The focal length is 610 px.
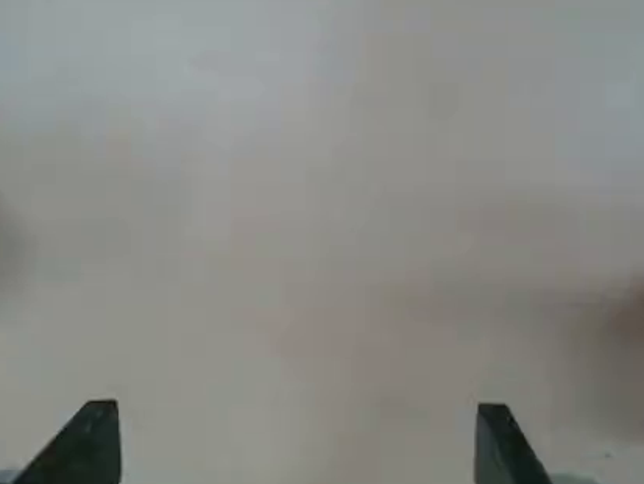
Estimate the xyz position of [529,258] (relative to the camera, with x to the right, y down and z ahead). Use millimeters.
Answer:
(217, 17, 631)

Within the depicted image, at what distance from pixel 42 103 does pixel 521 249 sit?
0.524 meters

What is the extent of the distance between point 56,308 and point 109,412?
0.593 metres

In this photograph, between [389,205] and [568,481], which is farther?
[568,481]

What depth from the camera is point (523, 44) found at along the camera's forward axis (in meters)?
0.588

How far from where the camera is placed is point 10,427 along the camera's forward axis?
0.710 m

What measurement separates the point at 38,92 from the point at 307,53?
0.287 m

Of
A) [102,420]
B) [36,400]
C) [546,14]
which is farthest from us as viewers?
[36,400]

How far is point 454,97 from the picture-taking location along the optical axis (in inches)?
23.72

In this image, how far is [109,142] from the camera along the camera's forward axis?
2.086 feet

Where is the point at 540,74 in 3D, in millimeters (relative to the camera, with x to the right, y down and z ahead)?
(218, -168, 593)

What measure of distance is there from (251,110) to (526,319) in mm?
363

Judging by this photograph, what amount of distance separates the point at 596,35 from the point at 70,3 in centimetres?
53.0

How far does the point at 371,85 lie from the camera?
0.605 metres

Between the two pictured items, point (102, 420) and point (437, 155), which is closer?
point (102, 420)

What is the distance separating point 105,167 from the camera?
64.1cm

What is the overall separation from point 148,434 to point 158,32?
0.442 metres

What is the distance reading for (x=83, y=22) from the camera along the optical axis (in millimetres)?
613

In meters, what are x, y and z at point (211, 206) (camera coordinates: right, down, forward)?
(-0.117, -0.038, 0.641)

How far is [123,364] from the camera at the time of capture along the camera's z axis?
0.684m

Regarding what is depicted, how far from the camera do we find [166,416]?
692mm

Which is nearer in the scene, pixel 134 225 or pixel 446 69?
pixel 446 69

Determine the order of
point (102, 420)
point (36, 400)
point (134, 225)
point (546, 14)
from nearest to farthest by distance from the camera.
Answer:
1. point (102, 420)
2. point (546, 14)
3. point (134, 225)
4. point (36, 400)
